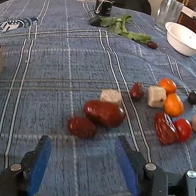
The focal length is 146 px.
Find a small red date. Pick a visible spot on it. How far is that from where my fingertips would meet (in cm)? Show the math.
Where the fingertips would meet: pixel (83, 138), depth ≈ 13.1 cm
Small red date: pixel (81, 127), depth ≈ 14.3 cm
Forward = object depth - fingertip depth = 14.3 - 13.1 = 1.2 cm
Right of the fingertips ≈ -0.2 cm
Down from the fingertips ≈ -0.8 cm
Distance = sqrt(forward^2 + right^2 + down^2) = sqrt(1.2^2 + (-0.2)^2 + (-0.8)^2) = 1.5 cm
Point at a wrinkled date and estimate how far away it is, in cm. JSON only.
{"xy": [164, 131], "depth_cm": 14.9}
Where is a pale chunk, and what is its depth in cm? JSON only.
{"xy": [111, 96], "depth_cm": 17.5}
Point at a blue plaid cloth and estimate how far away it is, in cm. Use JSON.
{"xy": [60, 64], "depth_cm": 22.4}
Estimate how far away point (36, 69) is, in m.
0.210
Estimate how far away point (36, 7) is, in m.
0.418
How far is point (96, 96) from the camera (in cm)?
19.3
